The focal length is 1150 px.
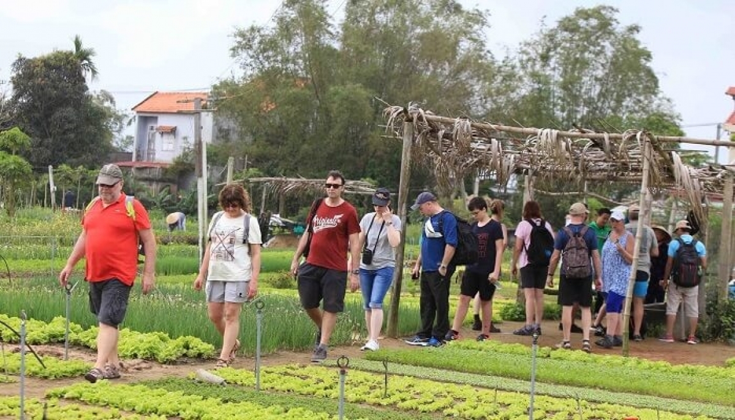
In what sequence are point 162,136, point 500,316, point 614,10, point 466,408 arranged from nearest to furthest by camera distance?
point 466,408 → point 500,316 → point 614,10 → point 162,136

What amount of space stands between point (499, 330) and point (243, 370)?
6064mm

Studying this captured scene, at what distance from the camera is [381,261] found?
12719 millimetres

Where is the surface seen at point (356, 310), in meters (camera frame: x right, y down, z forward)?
(-0.13, 1.22, 13.98)

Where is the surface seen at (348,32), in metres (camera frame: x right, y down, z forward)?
(-0.79, -7.54, 48.78)

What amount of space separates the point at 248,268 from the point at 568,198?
26744mm

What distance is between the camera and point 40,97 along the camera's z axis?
177 ft

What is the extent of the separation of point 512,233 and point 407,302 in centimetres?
2089

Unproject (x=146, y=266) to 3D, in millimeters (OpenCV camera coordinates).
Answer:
(-1889, 479, 9812)

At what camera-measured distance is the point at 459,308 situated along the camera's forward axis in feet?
45.4

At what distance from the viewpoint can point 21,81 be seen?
176 feet

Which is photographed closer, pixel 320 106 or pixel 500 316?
pixel 500 316

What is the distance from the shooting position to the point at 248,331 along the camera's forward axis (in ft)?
38.2

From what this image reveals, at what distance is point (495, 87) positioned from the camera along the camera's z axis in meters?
49.5

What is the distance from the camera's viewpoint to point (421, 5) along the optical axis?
49500mm

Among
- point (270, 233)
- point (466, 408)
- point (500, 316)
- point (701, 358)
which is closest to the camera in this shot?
point (466, 408)

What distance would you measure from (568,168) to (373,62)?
3445cm

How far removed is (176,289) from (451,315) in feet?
13.9

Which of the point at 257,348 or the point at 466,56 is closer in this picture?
the point at 257,348

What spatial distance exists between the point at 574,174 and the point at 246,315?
16.7ft

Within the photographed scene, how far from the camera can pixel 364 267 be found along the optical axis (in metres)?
12.8

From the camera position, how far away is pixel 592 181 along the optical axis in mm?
17734

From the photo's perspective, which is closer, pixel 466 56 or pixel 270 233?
pixel 270 233
